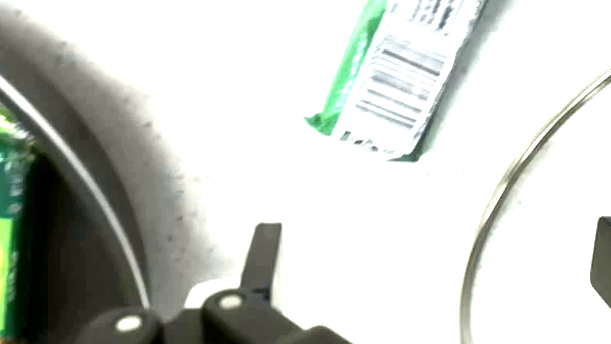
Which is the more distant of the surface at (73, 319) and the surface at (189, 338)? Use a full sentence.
Out of the surface at (73, 319) and the surface at (189, 338), the one further from the camera is the surface at (73, 319).
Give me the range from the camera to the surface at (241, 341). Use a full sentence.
The depth of the surface at (241, 341) is 10.1 cm.
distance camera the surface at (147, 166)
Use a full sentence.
The distance between the lens and the surface at (147, 166) is 24.4 cm.
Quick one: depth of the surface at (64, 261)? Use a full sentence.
The scene depth at the surface at (64, 261) is 24.9 cm.
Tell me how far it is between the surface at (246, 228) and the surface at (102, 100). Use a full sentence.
distance from the surface at (246, 228) to the surface at (102, 100) is roughly 8.1 cm
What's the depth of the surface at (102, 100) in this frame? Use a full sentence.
In this image, the depth of the surface at (102, 100) is roughly 23.1 cm.
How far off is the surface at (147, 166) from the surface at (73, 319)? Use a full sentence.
The real-world distance between the surface at (73, 319) and the surface at (147, 166) is approximately 8.0 cm.
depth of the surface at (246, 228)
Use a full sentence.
In camera coordinates, the surface at (246, 228) has a depth of 25.9 cm.
